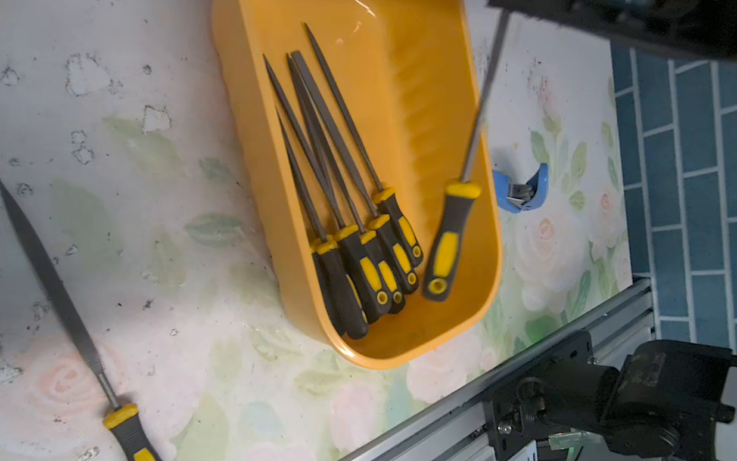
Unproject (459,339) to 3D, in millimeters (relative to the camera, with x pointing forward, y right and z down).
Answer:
(360, 81, 94)

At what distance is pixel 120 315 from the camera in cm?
19.8

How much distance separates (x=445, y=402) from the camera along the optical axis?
344mm

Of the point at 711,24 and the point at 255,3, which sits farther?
the point at 255,3

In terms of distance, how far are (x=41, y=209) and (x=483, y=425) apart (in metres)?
0.380

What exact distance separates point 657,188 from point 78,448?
0.706 meters

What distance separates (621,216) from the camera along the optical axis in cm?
58.7

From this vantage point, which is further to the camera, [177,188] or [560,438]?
[560,438]

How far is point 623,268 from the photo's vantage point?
582 mm

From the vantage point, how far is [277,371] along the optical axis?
24.9 centimetres

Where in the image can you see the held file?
[466,161]

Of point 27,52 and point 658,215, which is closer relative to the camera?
point 27,52

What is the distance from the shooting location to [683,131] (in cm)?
57.4

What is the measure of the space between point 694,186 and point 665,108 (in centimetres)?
10.4

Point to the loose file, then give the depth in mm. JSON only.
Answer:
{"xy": [83, 343], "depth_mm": 186}

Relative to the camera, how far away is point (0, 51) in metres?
0.184

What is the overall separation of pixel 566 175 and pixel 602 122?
11.8 centimetres

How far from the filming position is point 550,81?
1.608 feet

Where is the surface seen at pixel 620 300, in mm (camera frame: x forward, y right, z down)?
(567, 342, 94)
